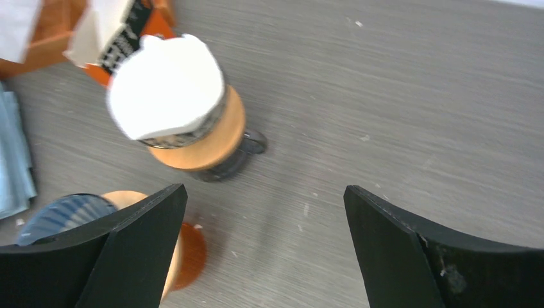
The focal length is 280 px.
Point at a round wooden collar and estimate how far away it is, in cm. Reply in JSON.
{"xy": [197, 157], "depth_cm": 30.7}
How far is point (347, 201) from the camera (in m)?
0.148
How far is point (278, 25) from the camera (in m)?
0.488
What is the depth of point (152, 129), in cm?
23.9
